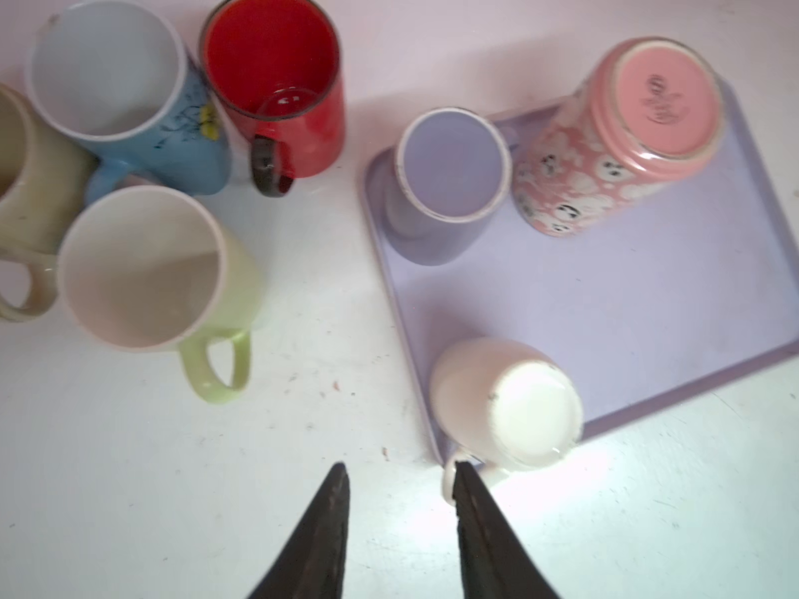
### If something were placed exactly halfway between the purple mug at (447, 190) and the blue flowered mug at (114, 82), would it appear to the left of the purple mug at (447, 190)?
yes

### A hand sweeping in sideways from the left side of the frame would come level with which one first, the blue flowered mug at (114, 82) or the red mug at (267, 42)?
the blue flowered mug

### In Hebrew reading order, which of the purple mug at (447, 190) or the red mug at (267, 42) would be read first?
the purple mug

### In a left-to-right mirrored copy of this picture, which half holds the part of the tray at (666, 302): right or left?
left

